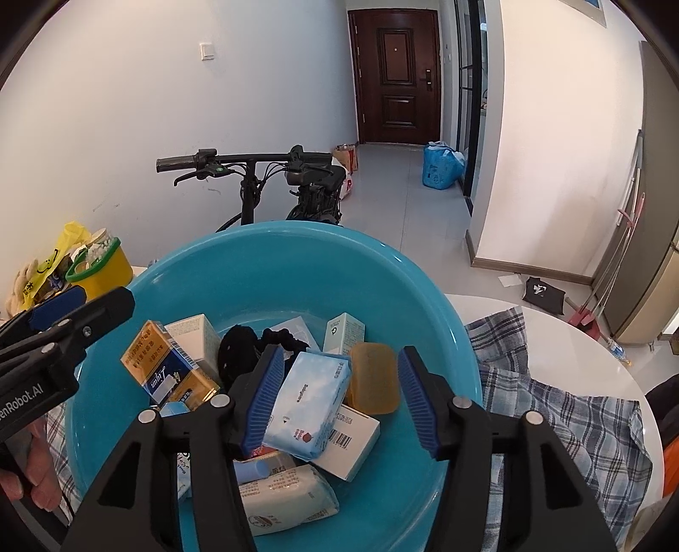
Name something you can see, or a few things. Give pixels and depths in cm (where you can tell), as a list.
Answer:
- wipes packet (310,399): 16.5 cm
- checked cloth (565,408)

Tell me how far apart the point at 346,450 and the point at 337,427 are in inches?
0.74

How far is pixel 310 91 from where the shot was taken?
1.750 m

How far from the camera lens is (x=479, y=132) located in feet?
5.390

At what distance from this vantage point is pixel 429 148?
82.55 inches

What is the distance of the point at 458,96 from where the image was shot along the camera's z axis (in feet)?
6.304

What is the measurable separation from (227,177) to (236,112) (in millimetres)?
359

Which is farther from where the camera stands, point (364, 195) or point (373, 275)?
point (364, 195)

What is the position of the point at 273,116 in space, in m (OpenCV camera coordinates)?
(-0.408, -1.041, 1.350)

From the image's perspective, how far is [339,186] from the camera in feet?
4.285

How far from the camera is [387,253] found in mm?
223

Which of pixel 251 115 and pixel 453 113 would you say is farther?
pixel 453 113

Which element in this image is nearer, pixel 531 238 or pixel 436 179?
pixel 531 238

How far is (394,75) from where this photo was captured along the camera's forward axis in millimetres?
2672

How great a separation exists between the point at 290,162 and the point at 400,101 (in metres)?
3.346

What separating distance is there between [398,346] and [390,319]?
24 millimetres

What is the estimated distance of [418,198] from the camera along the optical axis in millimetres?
2094

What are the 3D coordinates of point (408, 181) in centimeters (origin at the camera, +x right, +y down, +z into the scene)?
(68.9, -99.9, 236.5)
